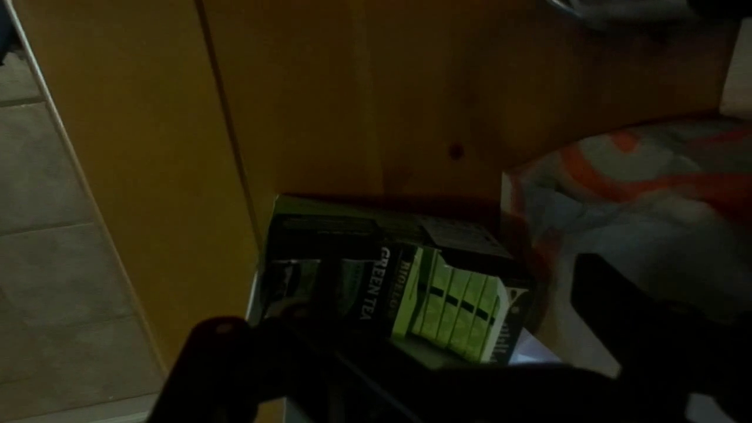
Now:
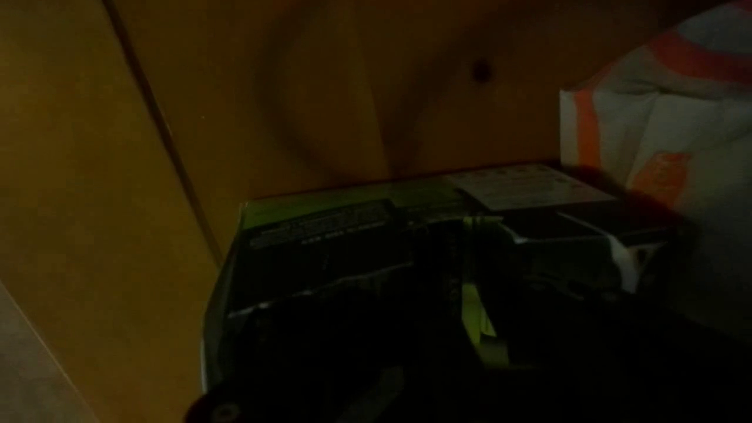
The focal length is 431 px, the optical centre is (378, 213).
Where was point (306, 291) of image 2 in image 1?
moved
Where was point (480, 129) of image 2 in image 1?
[445, 190]
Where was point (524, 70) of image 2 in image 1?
[479, 154]
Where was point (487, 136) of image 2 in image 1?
[450, 195]
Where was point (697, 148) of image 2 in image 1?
[568, 230]
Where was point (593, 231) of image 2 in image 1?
[495, 274]
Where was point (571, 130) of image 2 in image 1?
[507, 198]
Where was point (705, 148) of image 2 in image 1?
[571, 231]
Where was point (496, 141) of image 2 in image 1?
[455, 199]
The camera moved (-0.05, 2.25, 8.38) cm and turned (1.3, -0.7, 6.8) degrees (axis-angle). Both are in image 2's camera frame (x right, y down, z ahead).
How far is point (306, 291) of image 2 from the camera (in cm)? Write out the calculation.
Same point in image 1: it moved, so can't triangulate
Estimated depth ≈ 11.5 cm
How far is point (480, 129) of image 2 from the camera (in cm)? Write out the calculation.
Same point in image 1: (445, 190)
Lens distortion: small
Without the rotation = (445, 190) rotated by (-1.3, 0.7, -6.8) degrees = (448, 192)
Shift in y = 192 - 129 = 63 px
Pixels from centre = 192 - 213 = -21 px
Depth = (focal length · move down - pixels from centre · move ahead) / shift = (431 · 2.25 - (-21) · 8.38) / 63 = (969.75 - (-175.98)) / 63 = 1145.73 / 63 = 18.2 cm
